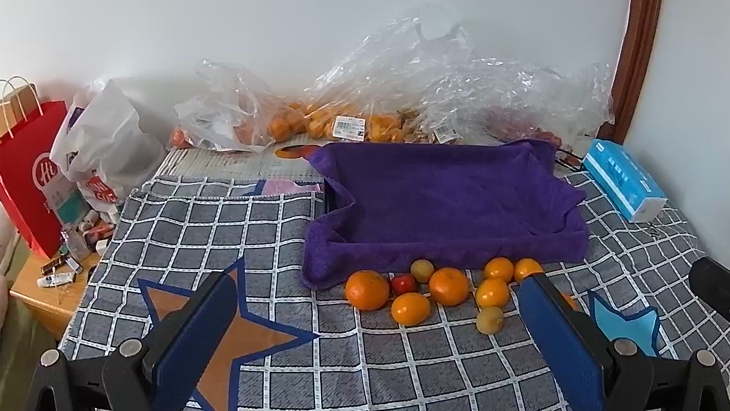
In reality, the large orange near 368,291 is 4.1 centimeters wide.
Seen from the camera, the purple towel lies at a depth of 43.7 centimeters.
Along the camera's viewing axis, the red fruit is 31.9 centimeters out.
